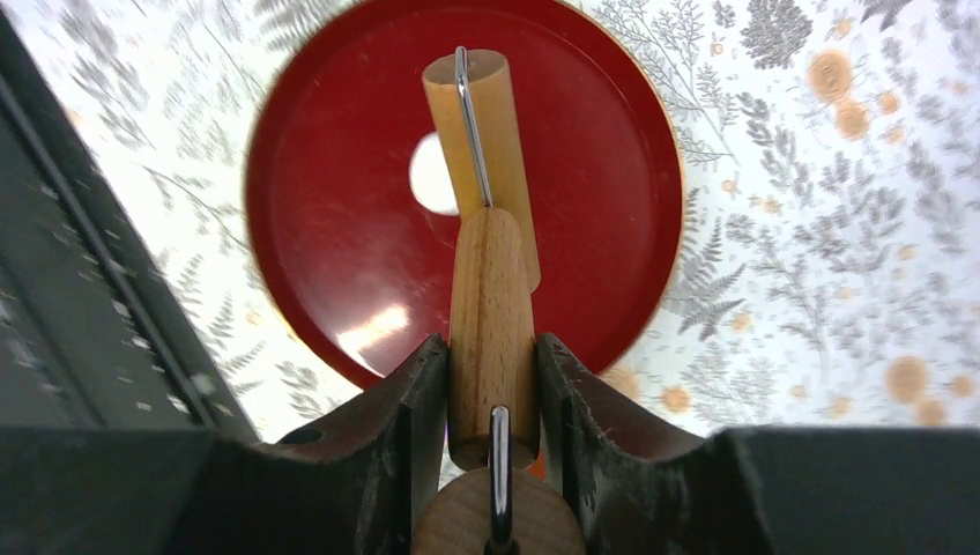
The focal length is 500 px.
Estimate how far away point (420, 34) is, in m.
0.35
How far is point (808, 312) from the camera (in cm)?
40.5
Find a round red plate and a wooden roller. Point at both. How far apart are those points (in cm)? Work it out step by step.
Round red plate: pixel (351, 245), depth ≈ 35.0 cm
Wooden roller: pixel (491, 320), depth ≈ 13.4 cm
Offset across the image ≈ 10.6 cm
Depth offset = 35.0 − 13.4 = 21.6 cm
Total distance = √(offset across the image² + depth offset²) = √(10.6² + 21.6²) = 24.1 cm
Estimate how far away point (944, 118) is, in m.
0.42
